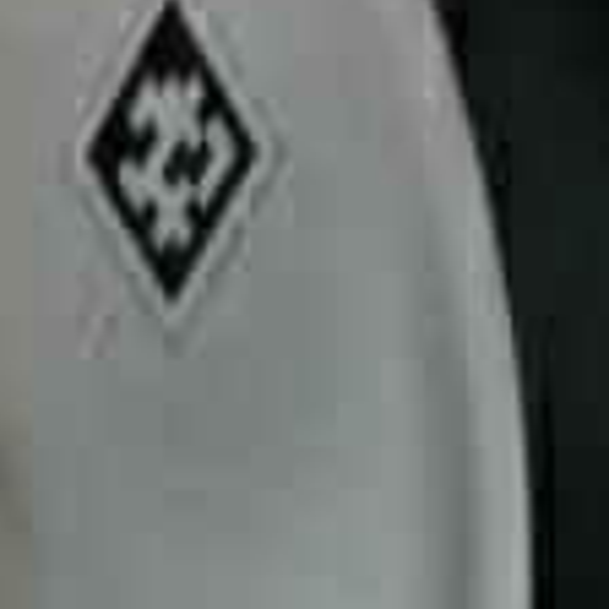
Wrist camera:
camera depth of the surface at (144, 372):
14.2 cm
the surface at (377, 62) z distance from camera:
13.6 cm
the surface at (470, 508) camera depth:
14.6 cm
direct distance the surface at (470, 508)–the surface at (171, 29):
6.6 cm
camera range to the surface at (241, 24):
13.4 cm
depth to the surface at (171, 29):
13.3 cm
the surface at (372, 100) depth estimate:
13.7 cm
